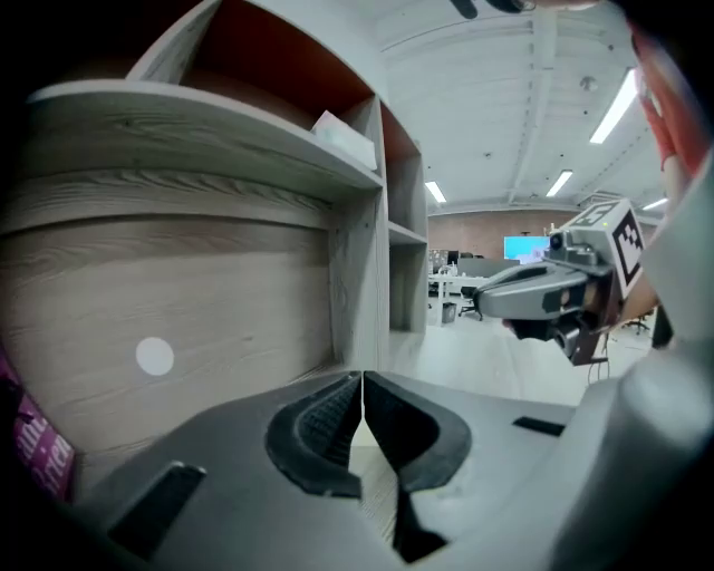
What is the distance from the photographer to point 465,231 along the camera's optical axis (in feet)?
13.907

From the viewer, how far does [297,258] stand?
28.7 cm

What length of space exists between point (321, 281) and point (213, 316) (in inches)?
7.91

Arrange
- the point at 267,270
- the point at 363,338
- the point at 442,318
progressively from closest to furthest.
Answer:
the point at 267,270 < the point at 363,338 < the point at 442,318

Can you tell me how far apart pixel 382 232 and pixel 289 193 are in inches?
6.51

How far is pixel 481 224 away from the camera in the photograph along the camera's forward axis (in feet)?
12.957

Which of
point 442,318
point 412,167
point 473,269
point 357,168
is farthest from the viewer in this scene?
point 442,318

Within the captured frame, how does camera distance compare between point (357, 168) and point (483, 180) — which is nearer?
point (357, 168)

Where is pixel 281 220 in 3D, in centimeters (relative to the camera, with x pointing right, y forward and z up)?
(-12.1, 24.6, 10.6)

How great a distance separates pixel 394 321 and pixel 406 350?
161mm

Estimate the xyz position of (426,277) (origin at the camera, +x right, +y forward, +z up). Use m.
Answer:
(0.205, 0.470, 0.026)

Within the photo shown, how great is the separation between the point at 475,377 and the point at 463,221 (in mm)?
5346

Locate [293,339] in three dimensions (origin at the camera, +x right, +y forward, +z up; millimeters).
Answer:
(-115, 288, -98)

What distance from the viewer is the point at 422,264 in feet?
1.549

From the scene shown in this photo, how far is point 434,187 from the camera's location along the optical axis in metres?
3.312

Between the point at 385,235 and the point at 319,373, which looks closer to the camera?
the point at 385,235

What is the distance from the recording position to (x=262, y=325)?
24.2 cm

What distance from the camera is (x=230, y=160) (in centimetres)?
13.6

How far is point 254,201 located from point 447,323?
3286 mm

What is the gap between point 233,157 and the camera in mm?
134

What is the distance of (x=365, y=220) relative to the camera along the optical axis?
27.2 cm

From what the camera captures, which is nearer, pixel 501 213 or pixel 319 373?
pixel 319 373

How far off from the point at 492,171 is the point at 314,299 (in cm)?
423.1
